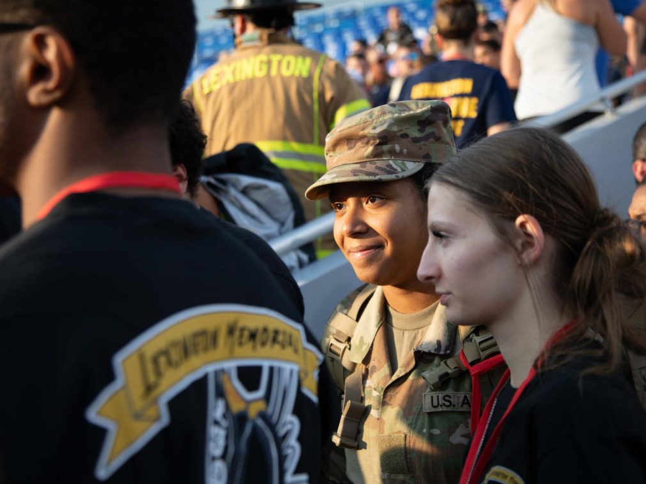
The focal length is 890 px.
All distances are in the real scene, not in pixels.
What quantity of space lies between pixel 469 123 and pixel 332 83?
75 centimetres

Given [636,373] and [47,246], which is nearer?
[47,246]

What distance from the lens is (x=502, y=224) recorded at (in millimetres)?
2019

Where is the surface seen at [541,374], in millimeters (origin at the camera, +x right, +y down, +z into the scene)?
(456, 278, 1875)

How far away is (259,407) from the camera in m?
1.21

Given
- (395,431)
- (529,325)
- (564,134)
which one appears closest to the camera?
(529,325)

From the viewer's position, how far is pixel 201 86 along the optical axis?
178 inches

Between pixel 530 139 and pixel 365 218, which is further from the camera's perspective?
pixel 365 218

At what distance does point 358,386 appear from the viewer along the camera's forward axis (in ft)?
8.34

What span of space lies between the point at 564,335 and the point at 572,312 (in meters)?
0.08

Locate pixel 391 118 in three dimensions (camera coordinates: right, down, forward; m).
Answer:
(0.20, -0.36, 2.61)

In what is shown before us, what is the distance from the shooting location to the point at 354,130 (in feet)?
8.75

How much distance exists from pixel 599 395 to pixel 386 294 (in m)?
0.98

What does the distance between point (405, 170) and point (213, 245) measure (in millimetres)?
1401

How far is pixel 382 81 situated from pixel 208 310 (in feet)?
35.7

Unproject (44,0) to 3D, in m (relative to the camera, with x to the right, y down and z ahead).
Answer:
(-0.35, -0.30, 1.11)

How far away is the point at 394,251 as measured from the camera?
2.58 meters

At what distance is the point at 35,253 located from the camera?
1.04m

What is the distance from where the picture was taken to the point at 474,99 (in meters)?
4.56

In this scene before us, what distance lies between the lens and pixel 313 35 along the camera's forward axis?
18883 millimetres

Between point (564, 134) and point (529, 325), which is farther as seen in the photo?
point (564, 134)

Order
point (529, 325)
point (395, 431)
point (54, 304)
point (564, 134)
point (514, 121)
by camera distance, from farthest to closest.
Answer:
point (564, 134), point (514, 121), point (395, 431), point (529, 325), point (54, 304)

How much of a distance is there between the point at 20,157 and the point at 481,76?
146 inches
